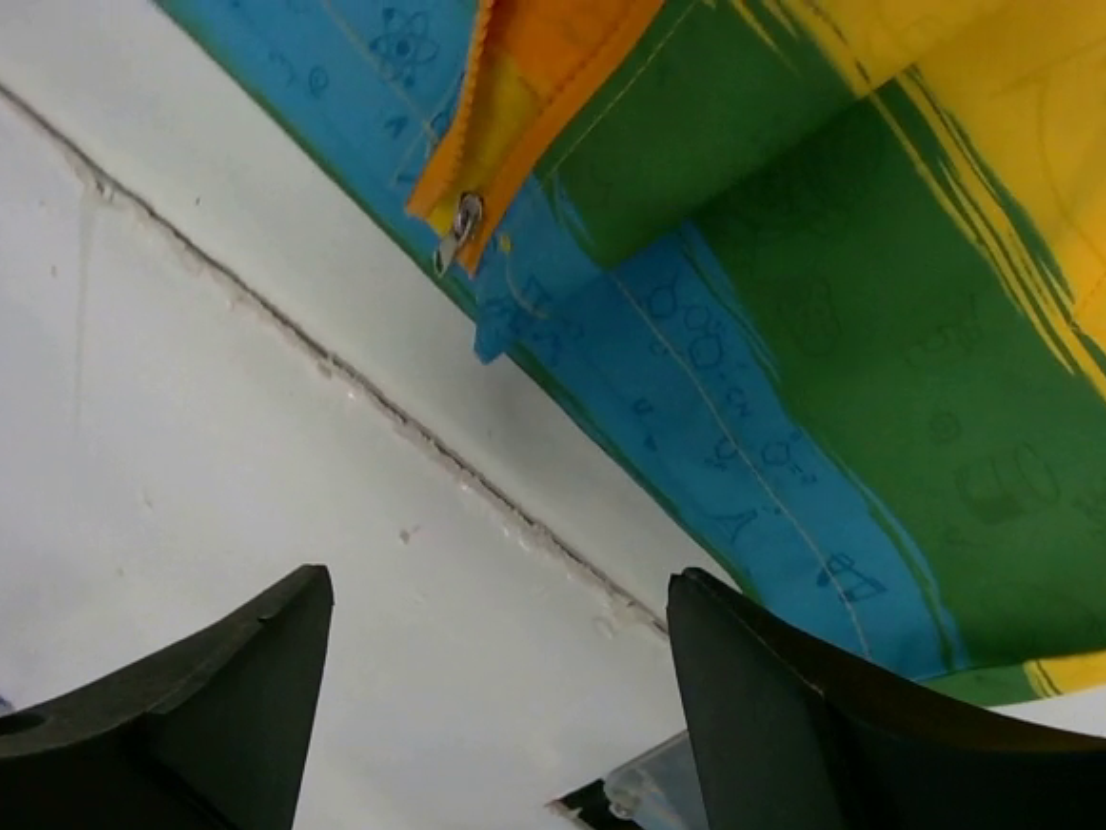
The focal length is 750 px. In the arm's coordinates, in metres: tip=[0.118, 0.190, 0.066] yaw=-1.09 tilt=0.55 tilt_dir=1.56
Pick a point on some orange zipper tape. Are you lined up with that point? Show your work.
Orange zipper tape: at (543, 56)
Where the gripper would land: (640, 392)
Offset right in the picture ≈ -0.032 m
Offset up in the picture ≈ 0.082 m
Picture right, in the arm's axes = (cos(yaw), sin(yaw)) = (cos(-1.09), sin(-1.09)) = (0.462, -0.887)
Picture up, in the arm's axes = (-sin(yaw), cos(yaw)) = (0.887, 0.462)
Move = offset right * picture right + offset up * picture up = -0.032 * (0.462, -0.887) + 0.082 * (0.887, 0.462) = (0.058, 0.066) m
Goal = tip + move = (0.118, 0.190) + (0.058, 0.066) = (0.176, 0.256) m
Distance to move = sqrt(0.058^2 + 0.066^2) = 0.088 m
Lined up (within 0.02 m)? 0.088 >= 0.02, so no
